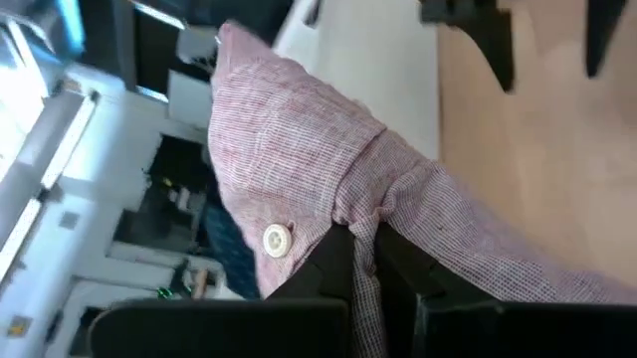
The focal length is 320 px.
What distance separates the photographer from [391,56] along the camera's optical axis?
513 mm

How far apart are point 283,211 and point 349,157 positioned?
28 mm

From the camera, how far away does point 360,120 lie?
4.25 inches

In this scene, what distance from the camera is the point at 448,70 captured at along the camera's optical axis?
20.25 inches

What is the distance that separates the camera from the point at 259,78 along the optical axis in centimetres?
11.9

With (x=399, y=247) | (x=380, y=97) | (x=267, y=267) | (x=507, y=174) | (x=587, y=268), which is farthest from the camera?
(x=380, y=97)

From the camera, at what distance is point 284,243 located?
10.1 centimetres

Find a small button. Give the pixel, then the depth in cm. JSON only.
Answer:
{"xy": [276, 239], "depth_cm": 10.5}

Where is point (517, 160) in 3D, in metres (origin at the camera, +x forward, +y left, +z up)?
(0.356, -0.217, 0.025)

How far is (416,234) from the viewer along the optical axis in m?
0.095

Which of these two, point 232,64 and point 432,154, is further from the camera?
point 432,154

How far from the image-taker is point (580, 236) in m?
0.281

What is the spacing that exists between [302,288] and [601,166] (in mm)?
336

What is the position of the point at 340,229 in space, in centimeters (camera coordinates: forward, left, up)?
(9.5, -0.6, -1.3)

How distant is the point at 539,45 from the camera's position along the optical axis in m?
0.381

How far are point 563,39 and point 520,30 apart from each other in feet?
0.227

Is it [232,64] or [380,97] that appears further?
[380,97]

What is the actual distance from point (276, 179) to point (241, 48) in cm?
6.3
